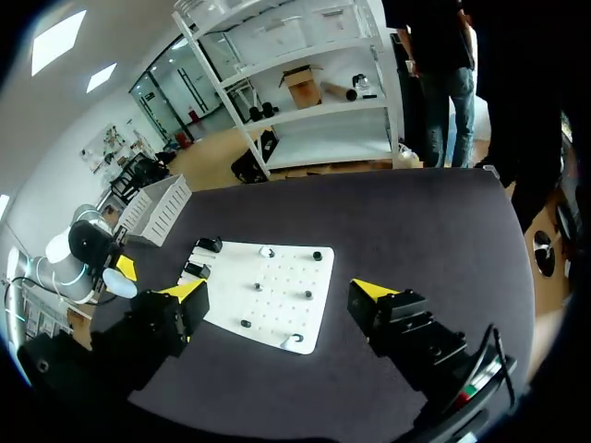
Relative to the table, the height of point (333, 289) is 0.0 inches.
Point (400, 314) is 7.1 inches above the table.
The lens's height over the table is 10.3 inches.
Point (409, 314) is 7.0 inches above the table.
